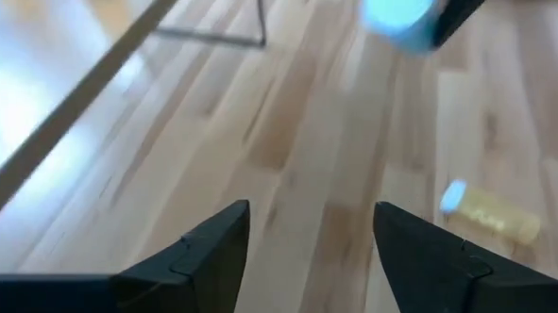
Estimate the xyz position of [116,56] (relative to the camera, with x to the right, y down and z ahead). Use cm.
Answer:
(-8.4, -5.2, 16.2)

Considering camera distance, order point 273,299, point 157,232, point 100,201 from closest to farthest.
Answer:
point 273,299
point 157,232
point 100,201

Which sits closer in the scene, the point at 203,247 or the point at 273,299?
the point at 203,247

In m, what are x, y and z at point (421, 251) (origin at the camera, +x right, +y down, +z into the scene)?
(0.036, 0.024, 0.075)

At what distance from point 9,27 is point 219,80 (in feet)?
0.648

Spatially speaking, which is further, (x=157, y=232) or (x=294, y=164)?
(x=294, y=164)

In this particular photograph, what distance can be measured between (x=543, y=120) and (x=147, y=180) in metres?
0.384

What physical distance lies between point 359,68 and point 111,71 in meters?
0.264

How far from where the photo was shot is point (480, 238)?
230mm

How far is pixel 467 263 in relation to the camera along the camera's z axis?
62 millimetres

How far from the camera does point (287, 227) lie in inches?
9.80

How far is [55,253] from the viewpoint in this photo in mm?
252

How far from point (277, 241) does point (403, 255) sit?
0.551 feet

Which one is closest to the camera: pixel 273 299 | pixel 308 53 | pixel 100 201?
pixel 273 299

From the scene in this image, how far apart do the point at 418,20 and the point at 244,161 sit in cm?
19.8

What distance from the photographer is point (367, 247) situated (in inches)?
9.21

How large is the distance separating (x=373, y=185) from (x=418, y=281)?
7.58 inches

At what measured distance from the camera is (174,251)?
6.8cm

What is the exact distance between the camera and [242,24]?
0.413 metres

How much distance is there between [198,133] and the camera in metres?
0.312

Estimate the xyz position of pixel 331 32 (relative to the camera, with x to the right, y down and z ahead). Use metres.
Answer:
(0.068, -0.158, 0.389)

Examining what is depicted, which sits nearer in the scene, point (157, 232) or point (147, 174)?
point (157, 232)

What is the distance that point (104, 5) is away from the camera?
0.596 feet
